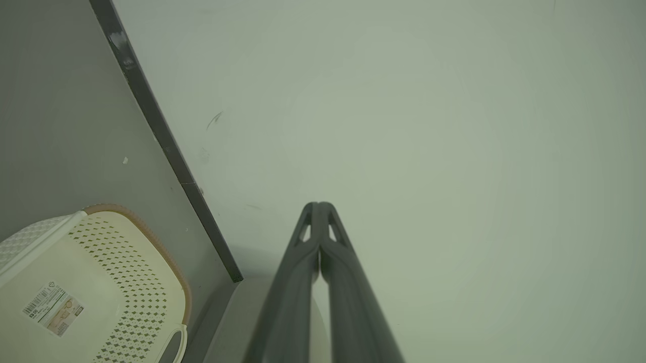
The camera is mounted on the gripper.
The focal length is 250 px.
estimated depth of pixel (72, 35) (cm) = 41.3
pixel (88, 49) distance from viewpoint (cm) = 44.4
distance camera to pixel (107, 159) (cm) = 47.7
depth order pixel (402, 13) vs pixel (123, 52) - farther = pixel (123, 52)
